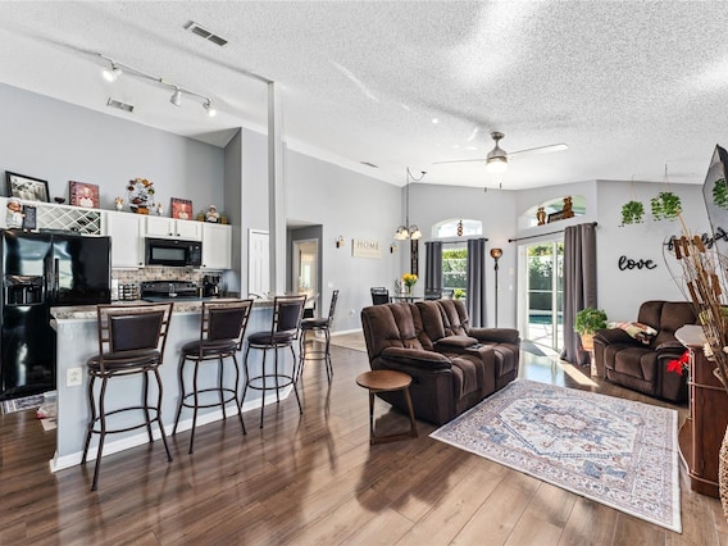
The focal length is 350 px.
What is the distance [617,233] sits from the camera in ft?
17.4

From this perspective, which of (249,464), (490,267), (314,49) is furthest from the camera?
(490,267)

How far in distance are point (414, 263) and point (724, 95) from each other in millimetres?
6281

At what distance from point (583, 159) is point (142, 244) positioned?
20.3 feet

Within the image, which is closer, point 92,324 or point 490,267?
point 92,324

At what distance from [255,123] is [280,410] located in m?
4.40

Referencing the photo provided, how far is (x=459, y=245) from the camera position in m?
7.96

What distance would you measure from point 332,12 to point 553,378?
4644mm

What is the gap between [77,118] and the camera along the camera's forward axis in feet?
15.8

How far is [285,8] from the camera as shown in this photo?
8.56ft

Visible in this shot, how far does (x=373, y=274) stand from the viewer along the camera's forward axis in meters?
8.40

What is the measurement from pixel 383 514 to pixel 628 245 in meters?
5.35

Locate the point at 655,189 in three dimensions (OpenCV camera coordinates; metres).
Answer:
(4.33, -1.25, 5.15)

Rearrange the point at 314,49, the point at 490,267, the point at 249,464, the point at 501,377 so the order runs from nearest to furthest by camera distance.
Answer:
the point at 249,464 → the point at 314,49 → the point at 501,377 → the point at 490,267

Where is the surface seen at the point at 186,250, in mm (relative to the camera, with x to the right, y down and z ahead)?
(-2673, -338, 5363)

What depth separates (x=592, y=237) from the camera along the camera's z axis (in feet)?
17.8

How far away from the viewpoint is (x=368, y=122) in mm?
4543

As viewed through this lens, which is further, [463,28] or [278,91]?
[278,91]

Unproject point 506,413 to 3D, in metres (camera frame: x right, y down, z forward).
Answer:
(1.36, 1.33, 3.32)

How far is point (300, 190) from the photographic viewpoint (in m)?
6.80

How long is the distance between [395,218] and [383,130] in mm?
4261

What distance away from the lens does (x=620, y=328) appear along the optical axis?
452 cm
